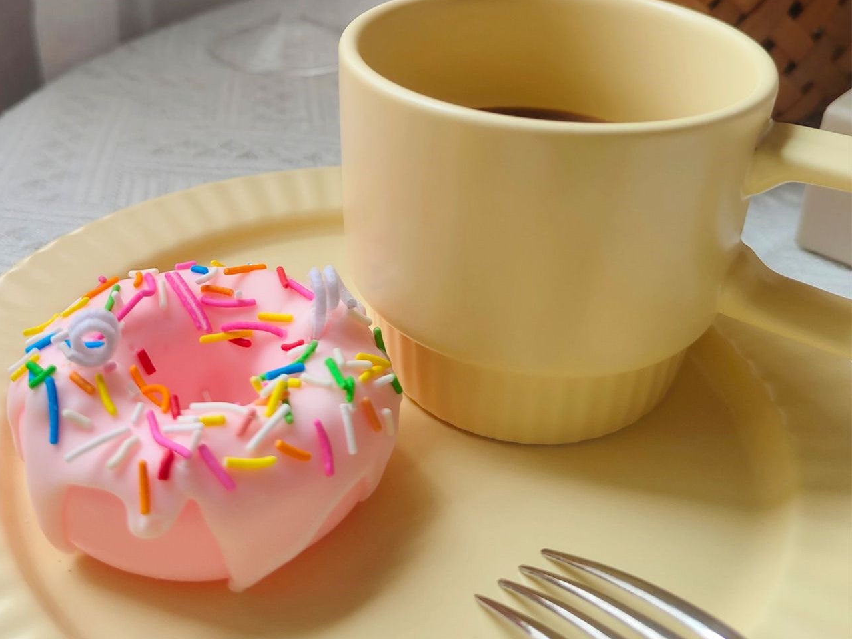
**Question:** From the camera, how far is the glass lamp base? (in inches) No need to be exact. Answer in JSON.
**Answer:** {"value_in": 23}

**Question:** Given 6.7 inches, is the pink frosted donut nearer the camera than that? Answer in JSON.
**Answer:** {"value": false}

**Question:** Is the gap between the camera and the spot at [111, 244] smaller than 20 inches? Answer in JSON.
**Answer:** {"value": true}

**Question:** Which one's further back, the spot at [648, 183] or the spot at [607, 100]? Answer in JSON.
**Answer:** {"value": "spot at [607, 100]"}

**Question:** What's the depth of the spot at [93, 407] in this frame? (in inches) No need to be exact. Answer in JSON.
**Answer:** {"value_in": 12}

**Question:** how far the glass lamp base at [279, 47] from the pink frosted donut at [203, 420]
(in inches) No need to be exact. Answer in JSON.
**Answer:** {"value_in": 12}

